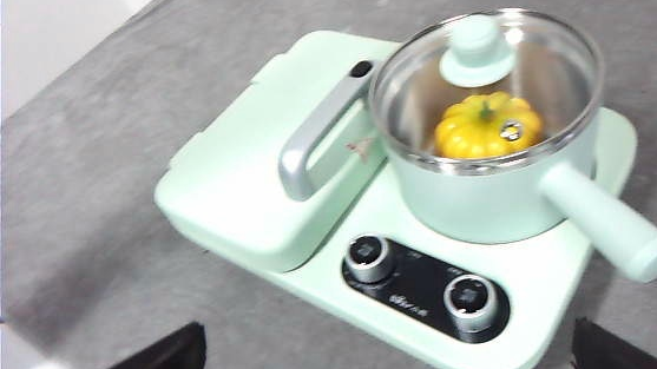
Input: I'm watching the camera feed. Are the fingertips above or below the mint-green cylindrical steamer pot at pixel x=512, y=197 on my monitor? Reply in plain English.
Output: The fingertips appear below the mint-green cylindrical steamer pot at pixel x=512, y=197 in the image.
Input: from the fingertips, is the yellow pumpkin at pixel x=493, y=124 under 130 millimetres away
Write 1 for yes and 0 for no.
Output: 0
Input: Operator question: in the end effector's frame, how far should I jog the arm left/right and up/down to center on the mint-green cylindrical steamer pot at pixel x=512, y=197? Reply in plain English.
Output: In the gripper frame, pointing the fingers straight at the mint-green cylindrical steamer pot at pixel x=512, y=197 calls for a shift of 81 millimetres right and 45 millimetres down.
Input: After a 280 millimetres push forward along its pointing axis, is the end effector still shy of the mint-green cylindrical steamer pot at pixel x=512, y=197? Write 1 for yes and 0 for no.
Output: 0
